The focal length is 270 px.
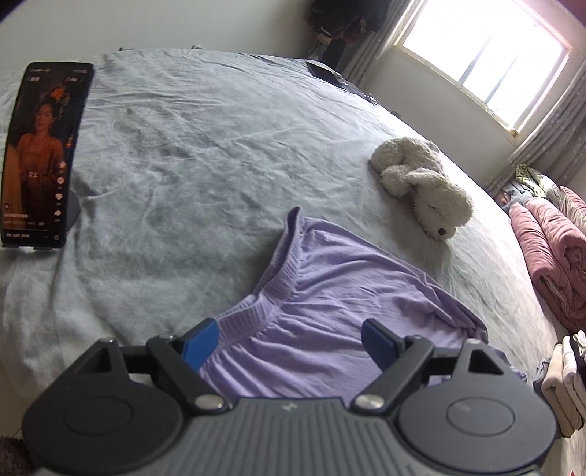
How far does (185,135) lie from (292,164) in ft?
0.582

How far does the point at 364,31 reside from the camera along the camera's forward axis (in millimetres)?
1708

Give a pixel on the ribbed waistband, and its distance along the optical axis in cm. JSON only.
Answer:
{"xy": [271, 297], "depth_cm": 24.5}

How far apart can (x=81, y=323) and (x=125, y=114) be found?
367mm

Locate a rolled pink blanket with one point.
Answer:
[546, 250]

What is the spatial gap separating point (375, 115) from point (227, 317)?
115.1 cm

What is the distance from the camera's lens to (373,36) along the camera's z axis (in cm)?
171.4

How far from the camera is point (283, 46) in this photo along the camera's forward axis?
1.805 m

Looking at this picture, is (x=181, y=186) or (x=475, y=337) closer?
(x=181, y=186)

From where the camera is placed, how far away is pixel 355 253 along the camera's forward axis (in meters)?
0.333

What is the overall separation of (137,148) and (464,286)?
1.939ft

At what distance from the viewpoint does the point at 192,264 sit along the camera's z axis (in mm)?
243

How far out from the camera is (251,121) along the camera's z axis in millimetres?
479

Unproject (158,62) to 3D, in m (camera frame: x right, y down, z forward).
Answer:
(-0.352, -0.529, 0.537)

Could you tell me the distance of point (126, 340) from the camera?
174 mm

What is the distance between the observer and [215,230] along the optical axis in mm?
277

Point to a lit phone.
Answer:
(40, 154)

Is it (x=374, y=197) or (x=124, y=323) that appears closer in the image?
(x=124, y=323)

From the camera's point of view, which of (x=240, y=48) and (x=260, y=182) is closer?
(x=260, y=182)

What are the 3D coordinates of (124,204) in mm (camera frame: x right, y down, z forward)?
(-172, -56, 246)
